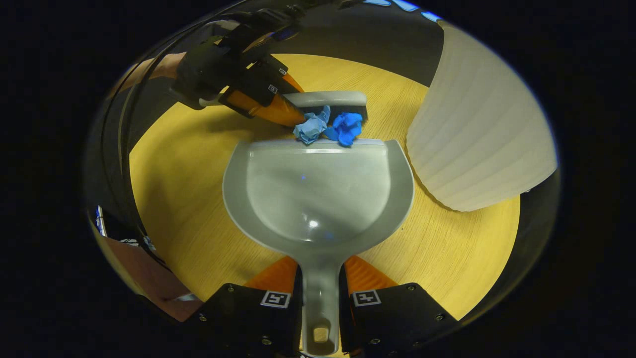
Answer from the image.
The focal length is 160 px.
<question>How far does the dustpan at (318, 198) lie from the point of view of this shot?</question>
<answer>17.7 centimeters.</answer>
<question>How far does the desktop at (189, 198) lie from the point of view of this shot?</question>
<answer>19.6 centimeters.</answer>
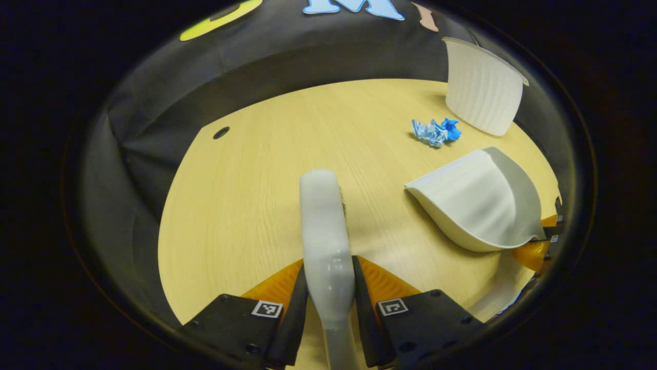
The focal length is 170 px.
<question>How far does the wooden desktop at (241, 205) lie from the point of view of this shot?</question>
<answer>21.3 centimeters.</answer>
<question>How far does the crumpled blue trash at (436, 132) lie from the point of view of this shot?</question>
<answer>21.3 centimeters.</answer>
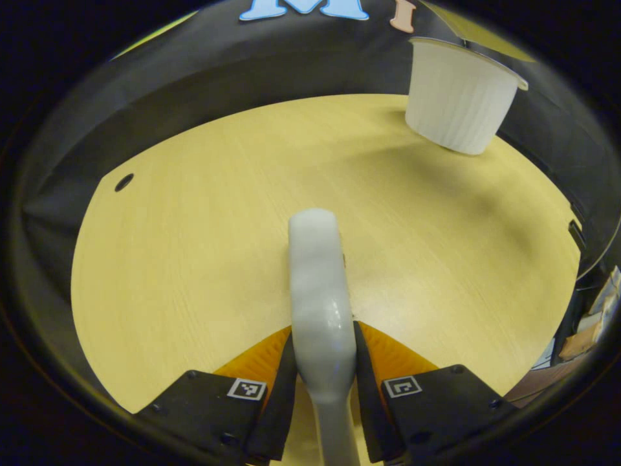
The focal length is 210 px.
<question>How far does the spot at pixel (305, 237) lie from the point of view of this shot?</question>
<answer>14.2 centimeters.</answer>
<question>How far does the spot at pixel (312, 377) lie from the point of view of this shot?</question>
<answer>9.1 centimeters.</answer>
